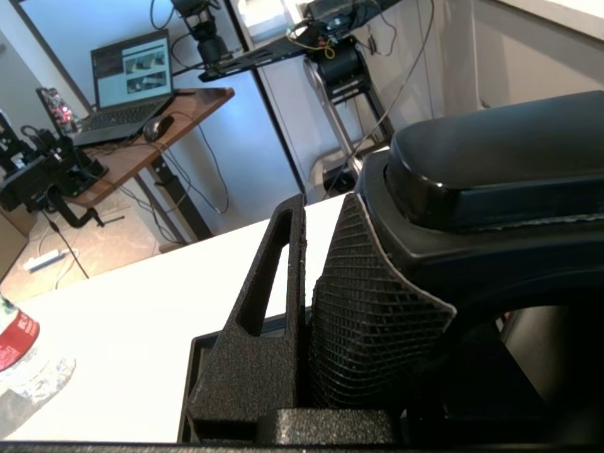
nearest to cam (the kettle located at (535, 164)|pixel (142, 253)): The kettle located at (535, 164)
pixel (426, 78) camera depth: 1.52 m
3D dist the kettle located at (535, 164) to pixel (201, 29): 1.31 m
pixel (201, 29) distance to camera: 1.19 m
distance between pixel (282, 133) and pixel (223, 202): 0.44 m
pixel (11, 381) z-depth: 0.42 m
